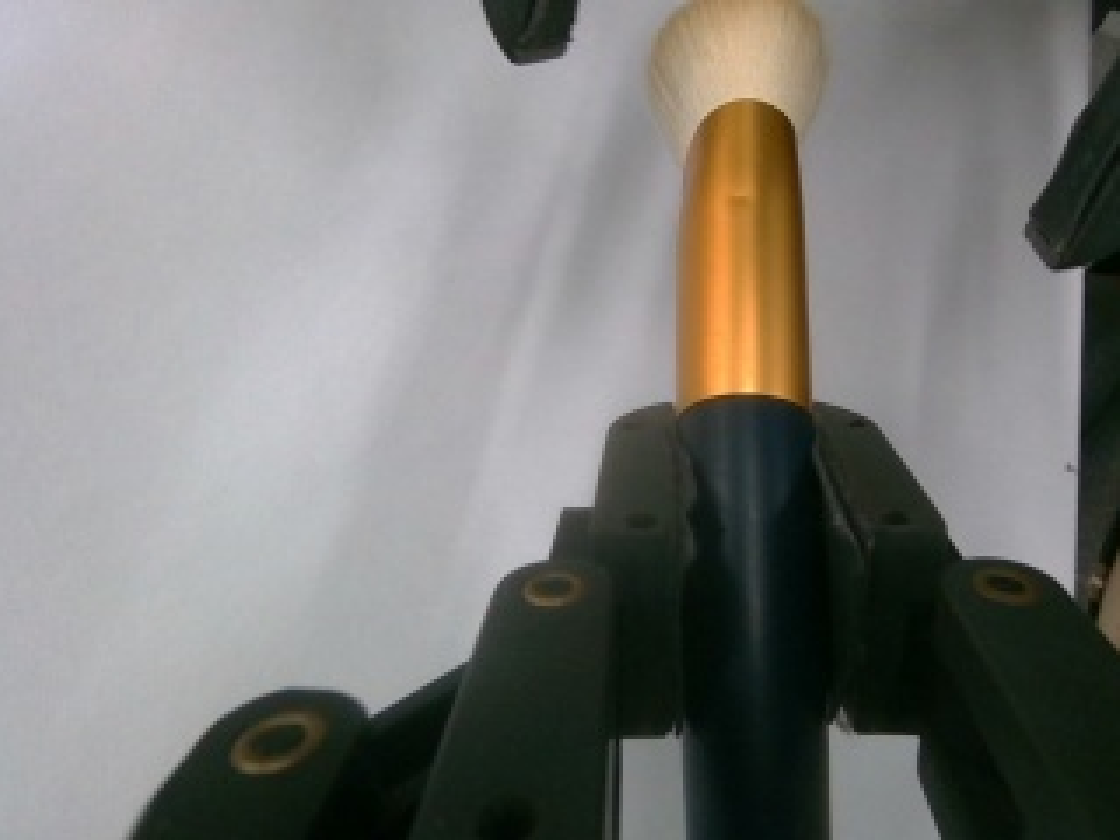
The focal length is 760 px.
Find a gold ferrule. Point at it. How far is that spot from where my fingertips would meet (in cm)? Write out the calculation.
Where the fingertips would meet: at (731, 471), depth ≈ 11.4 cm
Gold ferrule: at (740, 271), depth ≈ 8.7 cm
Ahead = object depth − fingertip depth = 8.7 − 11.4 = -2.7 cm
Right of the fingertips ≈ -0.1 cm
Down from the fingertips ≈ -2.5 cm
Total distance = √(ahead² + right² + down²) = √((-2.7)² + (-0.1)² + (-2.5)²) = 3.7 cm
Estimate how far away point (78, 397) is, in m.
0.142
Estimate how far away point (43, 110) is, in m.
0.162
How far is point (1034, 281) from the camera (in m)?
0.214
